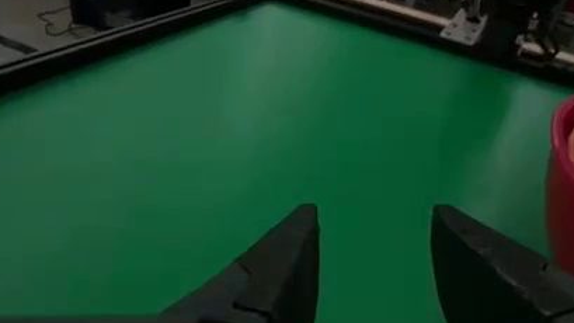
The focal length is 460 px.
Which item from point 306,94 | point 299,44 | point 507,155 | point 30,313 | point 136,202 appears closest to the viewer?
point 30,313

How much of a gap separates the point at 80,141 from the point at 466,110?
0.38 meters

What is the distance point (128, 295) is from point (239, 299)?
0.709ft

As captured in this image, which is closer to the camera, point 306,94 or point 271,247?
point 271,247

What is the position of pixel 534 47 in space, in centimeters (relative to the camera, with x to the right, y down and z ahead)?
(35.4, -16.5, 61.0)

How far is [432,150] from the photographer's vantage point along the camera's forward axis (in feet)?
1.33

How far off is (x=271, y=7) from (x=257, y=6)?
0.070 feet

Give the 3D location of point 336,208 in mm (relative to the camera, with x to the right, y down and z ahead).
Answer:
(36, 34, 331)

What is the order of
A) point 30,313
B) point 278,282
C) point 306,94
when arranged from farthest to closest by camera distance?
point 306,94, point 30,313, point 278,282

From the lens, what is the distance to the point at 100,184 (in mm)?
331

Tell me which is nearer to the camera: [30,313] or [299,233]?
[299,233]

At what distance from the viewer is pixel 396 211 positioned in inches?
13.10

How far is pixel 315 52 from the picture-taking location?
0.57m

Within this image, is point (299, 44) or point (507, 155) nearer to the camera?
point (507, 155)

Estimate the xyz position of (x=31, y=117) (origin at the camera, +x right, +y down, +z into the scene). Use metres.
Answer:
(-0.206, -0.036, 0.392)

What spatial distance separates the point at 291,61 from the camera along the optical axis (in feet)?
1.78

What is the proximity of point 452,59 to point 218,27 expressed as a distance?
12.65 inches

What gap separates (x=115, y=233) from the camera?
295 mm

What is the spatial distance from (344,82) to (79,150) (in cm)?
27.7

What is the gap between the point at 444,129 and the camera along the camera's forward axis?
441 millimetres

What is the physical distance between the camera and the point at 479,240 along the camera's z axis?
8.0 centimetres

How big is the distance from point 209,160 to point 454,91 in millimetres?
310

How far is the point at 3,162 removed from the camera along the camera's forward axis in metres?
0.34
